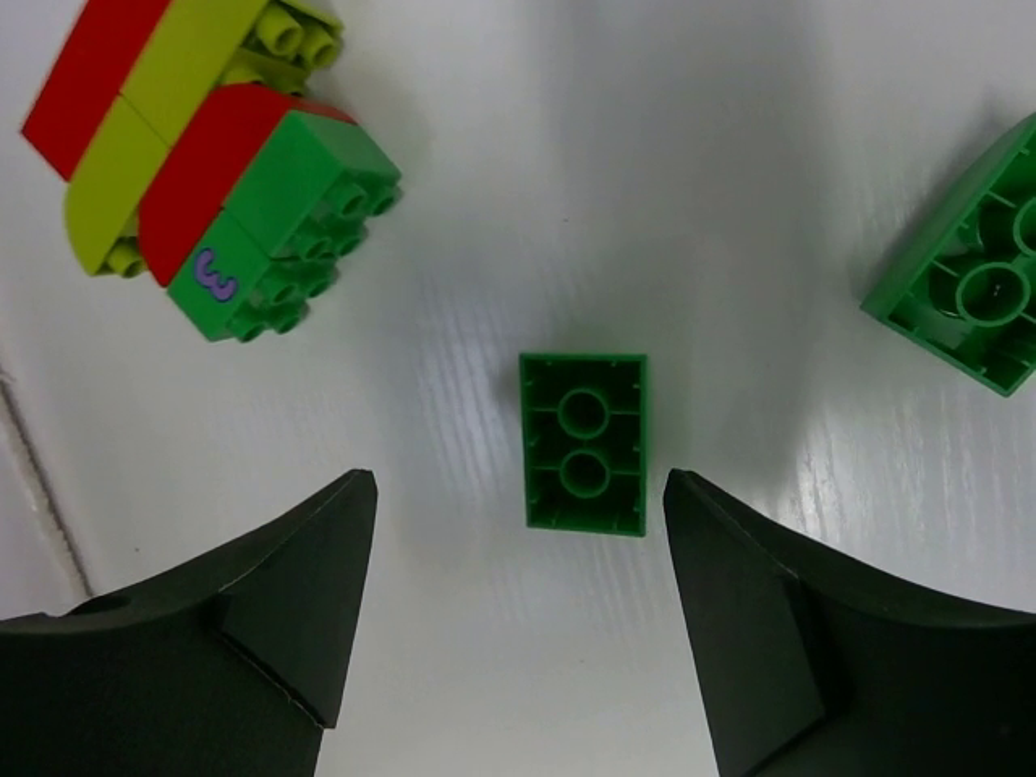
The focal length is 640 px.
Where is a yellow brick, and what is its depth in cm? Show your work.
Position in the image: (117, 170)
Endpoints: (92, 275), (132, 109)
Span in the image = sqrt((132 - 92)^2 + (275 - 109)^2) = 171 px
True span: about 4.7 cm
Depth = focal length * true span / span in the image = 640 * 4.7 / 171 = 17.6 cm
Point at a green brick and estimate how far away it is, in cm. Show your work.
Position in the image: (585, 400)
Endpoints: (583, 355), (583, 530)
Span in the image = 530 - 355 = 175 px
True span: about 4.5 cm
Depth = focal length * true span / span in the image = 640 * 4.5 / 175 = 16.5 cm
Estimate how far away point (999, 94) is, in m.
0.136
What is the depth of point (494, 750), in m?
0.220
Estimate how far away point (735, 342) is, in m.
0.164
